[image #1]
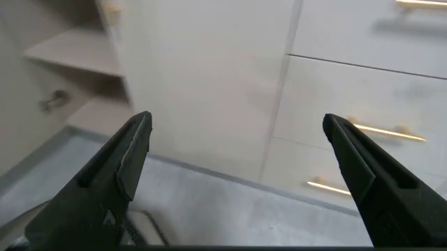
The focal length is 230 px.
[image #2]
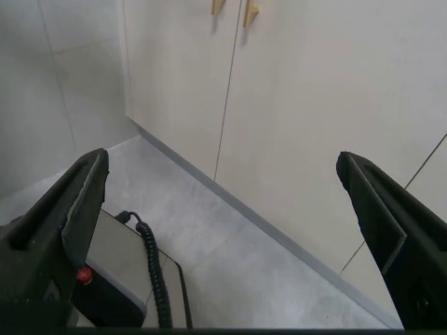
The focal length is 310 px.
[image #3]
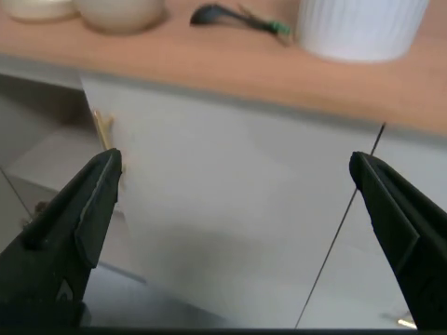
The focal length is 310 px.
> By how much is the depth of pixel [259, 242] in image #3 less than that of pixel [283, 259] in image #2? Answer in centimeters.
31.3 centimeters.
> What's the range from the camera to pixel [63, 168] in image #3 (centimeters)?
76.0 centimeters.
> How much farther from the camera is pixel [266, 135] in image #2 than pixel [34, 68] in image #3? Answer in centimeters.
22.8 centimeters.
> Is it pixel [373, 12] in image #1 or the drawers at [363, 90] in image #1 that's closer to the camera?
Pixel [373, 12] in image #1.
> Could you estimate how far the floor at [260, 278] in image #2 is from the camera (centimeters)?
79.8 centimeters.
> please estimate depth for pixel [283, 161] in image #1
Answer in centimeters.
60.7 centimeters.
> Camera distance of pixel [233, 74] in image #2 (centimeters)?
66.3 centimeters.
